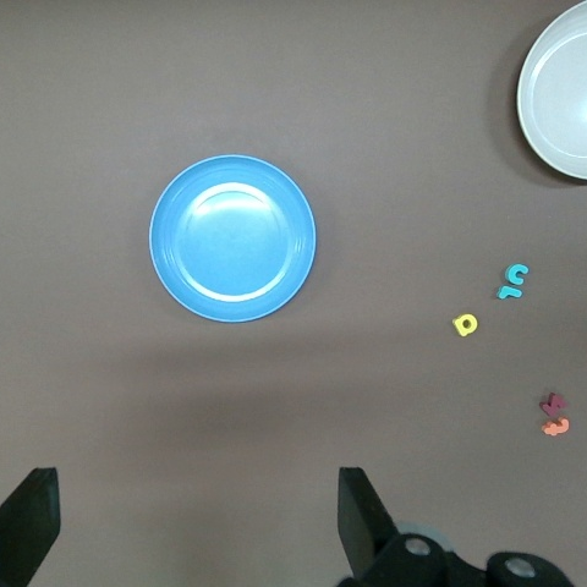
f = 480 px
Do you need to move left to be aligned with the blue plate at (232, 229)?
no
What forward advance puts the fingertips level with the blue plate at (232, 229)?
428 mm forward.
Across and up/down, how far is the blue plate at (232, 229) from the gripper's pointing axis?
13 mm right; 110 mm up.
